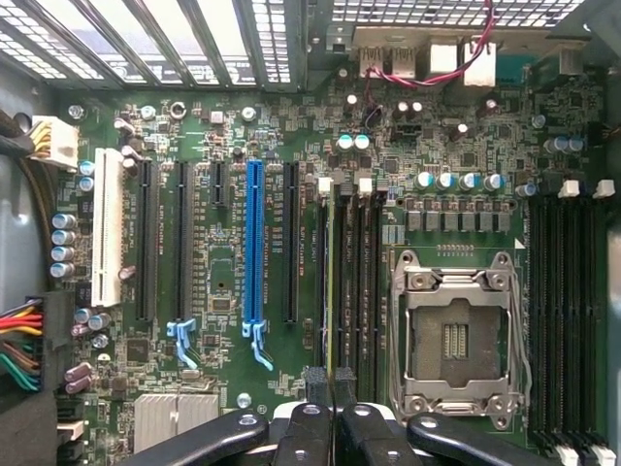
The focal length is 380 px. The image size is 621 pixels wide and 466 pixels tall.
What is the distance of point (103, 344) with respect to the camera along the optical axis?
0.22 meters

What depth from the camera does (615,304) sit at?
0.22 m

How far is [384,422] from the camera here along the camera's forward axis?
9.4cm

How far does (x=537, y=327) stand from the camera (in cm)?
22.2

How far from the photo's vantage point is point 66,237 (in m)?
0.21

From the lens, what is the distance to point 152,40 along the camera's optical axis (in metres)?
0.17

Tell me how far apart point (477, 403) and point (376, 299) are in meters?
0.08

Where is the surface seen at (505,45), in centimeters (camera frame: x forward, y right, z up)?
(20.3, 10.5, 10.4)

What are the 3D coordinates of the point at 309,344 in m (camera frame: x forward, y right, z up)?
(0.222, 0.000, -0.062)

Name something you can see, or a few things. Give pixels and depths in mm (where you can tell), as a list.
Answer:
- thin green ram stick [330, 282]
- empty silver processor socket [456, 340]: 221 mm

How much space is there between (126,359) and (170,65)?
0.17 meters

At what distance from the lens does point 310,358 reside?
8.73 inches

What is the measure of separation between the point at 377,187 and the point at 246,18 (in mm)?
102

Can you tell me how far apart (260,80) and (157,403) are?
0.19 m

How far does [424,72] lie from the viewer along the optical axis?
20.8 cm
